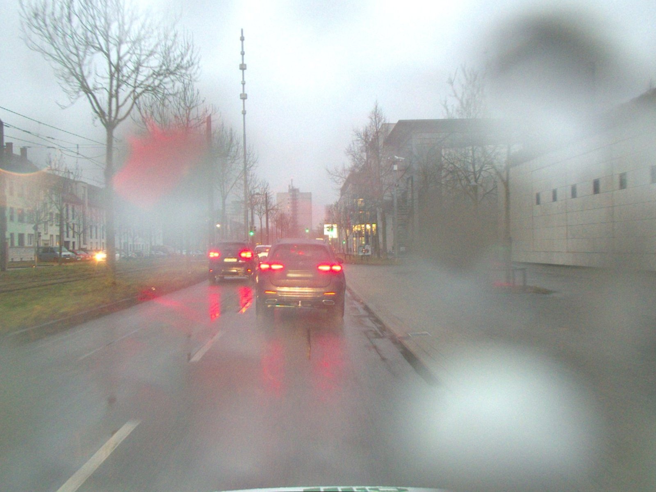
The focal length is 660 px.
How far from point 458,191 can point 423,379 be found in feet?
143

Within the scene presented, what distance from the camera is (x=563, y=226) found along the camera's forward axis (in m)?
32.3

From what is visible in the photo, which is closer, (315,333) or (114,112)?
(315,333)

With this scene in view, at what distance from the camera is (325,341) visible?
41.9 ft

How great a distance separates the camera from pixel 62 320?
39.3 ft

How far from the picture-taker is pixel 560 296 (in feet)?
53.0

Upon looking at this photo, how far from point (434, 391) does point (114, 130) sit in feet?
49.7

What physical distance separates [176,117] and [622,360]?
28.9 meters

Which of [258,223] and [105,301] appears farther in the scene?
[105,301]

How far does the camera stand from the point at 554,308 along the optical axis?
547 inches

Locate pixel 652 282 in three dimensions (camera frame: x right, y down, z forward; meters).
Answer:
(9.35, 1.01, 19.18)

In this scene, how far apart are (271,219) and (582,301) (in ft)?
23.5

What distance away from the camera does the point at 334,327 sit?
12729mm

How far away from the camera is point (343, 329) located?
1285 cm

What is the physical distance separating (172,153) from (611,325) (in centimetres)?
2485

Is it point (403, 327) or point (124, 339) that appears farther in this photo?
point (403, 327)

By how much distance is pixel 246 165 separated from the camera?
4494 cm

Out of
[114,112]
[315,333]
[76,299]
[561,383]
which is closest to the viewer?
[561,383]

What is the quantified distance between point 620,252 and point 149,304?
19.1 metres

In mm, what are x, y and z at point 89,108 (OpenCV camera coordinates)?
(-6940, -3834, 19188)

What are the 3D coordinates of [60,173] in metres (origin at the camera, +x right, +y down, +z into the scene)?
(-18.50, -4.76, 45.47)

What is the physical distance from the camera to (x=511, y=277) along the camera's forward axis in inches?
760

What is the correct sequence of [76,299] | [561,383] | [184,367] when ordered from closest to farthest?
[561,383]
[184,367]
[76,299]
